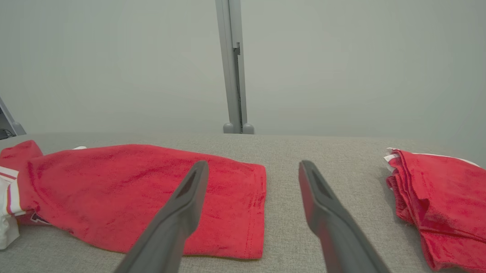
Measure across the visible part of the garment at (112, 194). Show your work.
True span ≈ 11.8 cm
Opposite edges: (110, 250), (114, 146)
Span in pixels = √((114 − 110)² + (250 − 146)²) = 104 px
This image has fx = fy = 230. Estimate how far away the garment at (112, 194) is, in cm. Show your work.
Distance from the camera = focal length × true span / span in pixels = 230 × 11.8 / 104 = 26.1 cm
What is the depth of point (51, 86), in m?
0.846
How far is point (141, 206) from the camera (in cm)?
24.3
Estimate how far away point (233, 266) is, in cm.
21.7
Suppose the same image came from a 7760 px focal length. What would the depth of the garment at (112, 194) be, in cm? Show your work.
Distance from the camera = focal length × true span / span in pixels = 7760 × 11.8 / 104 = 880.5 cm
